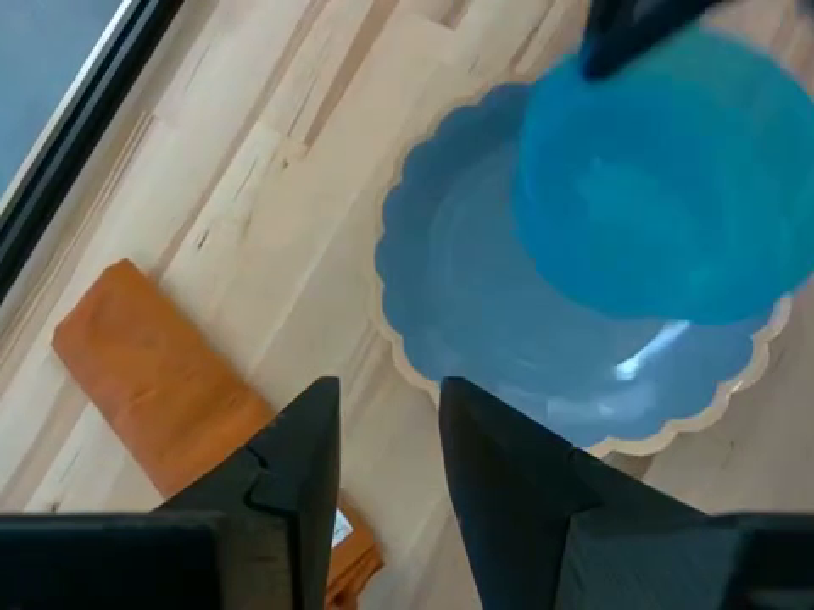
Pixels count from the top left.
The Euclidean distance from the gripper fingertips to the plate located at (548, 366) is 23 centimeters.
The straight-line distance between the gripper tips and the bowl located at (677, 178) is 18 centimeters.
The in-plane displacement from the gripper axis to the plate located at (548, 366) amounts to 10 centimeters right and 8 centimeters down.
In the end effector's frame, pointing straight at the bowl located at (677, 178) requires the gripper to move up.
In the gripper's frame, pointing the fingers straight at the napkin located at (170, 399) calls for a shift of 12 centimeters left and 11 centimeters down.
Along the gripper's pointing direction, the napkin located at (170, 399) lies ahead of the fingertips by 19 centimeters.
